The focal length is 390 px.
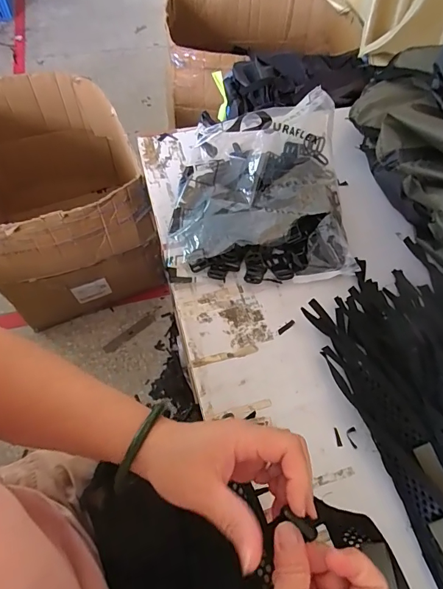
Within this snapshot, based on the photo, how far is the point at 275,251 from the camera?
577 mm

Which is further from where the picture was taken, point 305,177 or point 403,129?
point 305,177

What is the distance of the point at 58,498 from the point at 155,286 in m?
0.931

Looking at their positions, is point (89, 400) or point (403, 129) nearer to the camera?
point (89, 400)

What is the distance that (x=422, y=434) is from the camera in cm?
42.1

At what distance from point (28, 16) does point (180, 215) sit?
8.159 feet

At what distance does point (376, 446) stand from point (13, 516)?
0.341 m

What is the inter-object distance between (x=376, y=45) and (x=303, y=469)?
3.907 ft

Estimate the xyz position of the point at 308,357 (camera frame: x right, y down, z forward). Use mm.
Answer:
(114, 79, 505)

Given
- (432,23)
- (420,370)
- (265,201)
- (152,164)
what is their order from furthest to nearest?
(432,23)
(152,164)
(265,201)
(420,370)

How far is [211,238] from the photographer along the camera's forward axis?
51.9 cm

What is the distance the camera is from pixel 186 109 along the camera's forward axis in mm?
1312

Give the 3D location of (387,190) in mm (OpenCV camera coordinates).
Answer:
(281, -178, 631)

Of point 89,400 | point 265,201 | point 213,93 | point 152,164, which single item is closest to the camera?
point 89,400

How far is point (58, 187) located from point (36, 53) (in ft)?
3.675

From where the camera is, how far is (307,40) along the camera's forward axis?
1542mm

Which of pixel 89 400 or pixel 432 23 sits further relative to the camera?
pixel 432 23

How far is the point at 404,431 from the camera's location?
0.427 m

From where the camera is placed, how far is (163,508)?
1.453ft

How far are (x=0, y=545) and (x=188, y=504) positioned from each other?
0.114 m

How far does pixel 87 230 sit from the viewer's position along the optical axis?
0.983 meters

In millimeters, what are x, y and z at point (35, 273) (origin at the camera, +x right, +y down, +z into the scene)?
(-475, -59, 1041)

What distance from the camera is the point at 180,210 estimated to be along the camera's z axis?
1.914ft
